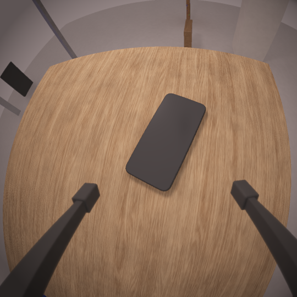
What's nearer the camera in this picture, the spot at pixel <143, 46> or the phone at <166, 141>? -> Should be the phone at <166, 141>.
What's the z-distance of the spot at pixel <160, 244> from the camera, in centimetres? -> 17.9 cm from the camera.
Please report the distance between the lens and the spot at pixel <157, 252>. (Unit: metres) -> The camera is 0.176 m from the spot at pixel <157, 252>.
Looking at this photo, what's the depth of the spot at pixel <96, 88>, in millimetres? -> 294 mm, roughly.
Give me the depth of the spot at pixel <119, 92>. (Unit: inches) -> 10.8 in.
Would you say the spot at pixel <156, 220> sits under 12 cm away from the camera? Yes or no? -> no
